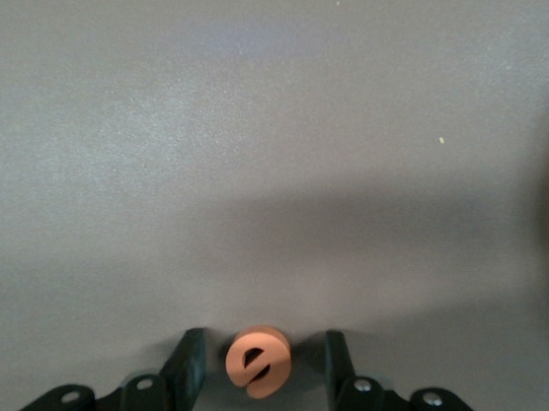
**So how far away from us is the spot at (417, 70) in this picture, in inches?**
5.7

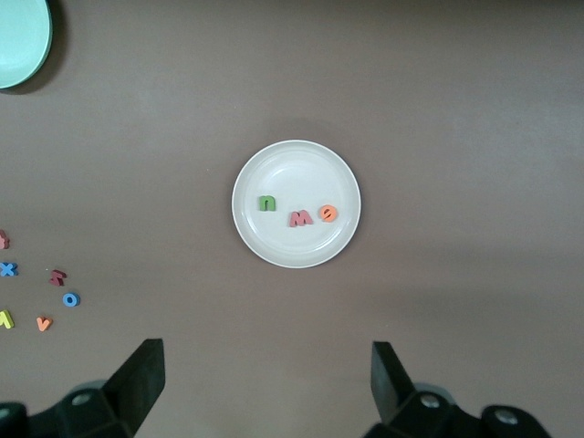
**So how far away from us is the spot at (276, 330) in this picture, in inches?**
23.8

